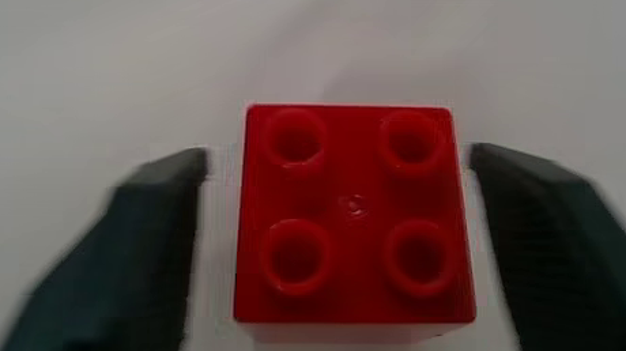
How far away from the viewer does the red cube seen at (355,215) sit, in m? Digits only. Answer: 0.087
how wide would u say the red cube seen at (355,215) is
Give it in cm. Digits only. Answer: 3.6
